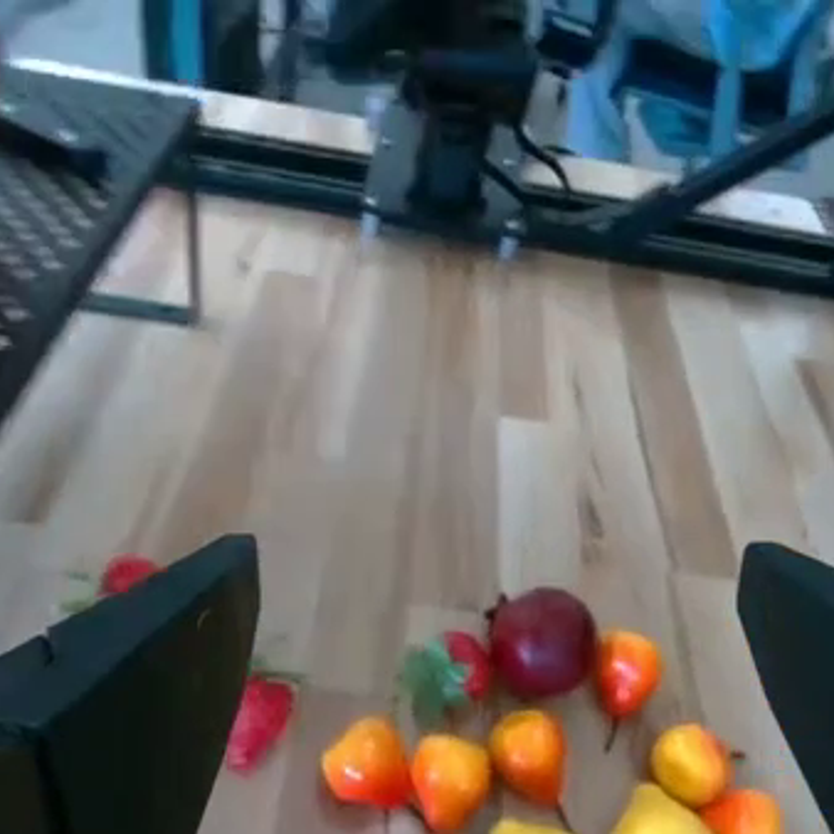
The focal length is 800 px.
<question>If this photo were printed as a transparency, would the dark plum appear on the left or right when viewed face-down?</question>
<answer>left</answer>
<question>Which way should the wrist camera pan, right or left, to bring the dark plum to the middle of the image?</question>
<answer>right</answer>
